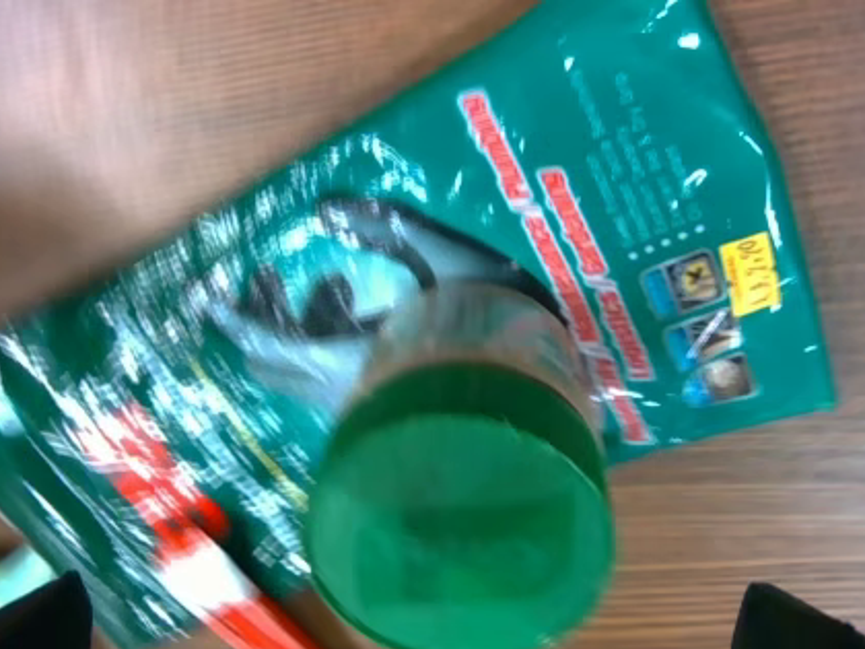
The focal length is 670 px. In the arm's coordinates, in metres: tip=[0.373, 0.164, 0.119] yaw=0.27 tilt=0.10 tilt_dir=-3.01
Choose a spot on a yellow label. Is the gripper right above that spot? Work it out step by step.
Yellow label: at (750, 254)
Spot straight below the gripper: (431, 475)
Offset right in the picture ≈ 0.078 m
Offset up in the picture ≈ 0.028 m
Picture right, in the arm's axes = (cos(yaw), sin(yaw)) = (cos(0.27), sin(0.27)) = (0.964, 0.267)
Picture up, in the arm's axes = (-sin(yaw), cos(yaw)) = (-0.267, 0.964)
Move = offset right × picture right + offset up × picture up = 0.078 × (0.964, 0.267) + 0.028 × (-0.267, 0.964) = (0.068, 0.048) m
New position = tip + move = (0.373, 0.164) + (0.068, 0.048) = (0.441, 0.212) m
Length of the move = √(0.068² + 0.048²) = 0.083 m
Lined up (within 0.02 m)? 0.083 ≥ 0.02, so no
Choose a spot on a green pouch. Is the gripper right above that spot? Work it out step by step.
Green pouch: at (563, 176)
Spot straight below the gripper: (431, 475)
Offset right in the picture ≈ 0.028 m
Offset up in the picture ≈ 0.047 m
Picture right, in the arm's axes = (cos(yaw), sin(yaw)) = (cos(0.27), sin(0.27)) = (0.964, 0.267)
Picture up, in the arm's axes = (-sin(yaw), cos(yaw)) = (-0.267, 0.964)
Move = offset right × picture right + offset up × picture up = 0.028 × (0.964, 0.267) + 0.047 × (-0.267, 0.964) = (0.014, 0.053) m
New position = tip + move = (0.373, 0.164) + (0.014, 0.053) = (0.387, 0.217) m
Length of the move = √(0.014² + 0.053²) = 0.055 m
Lined up (within 0.02 m)? 0.055 ≥ 0.02, so no
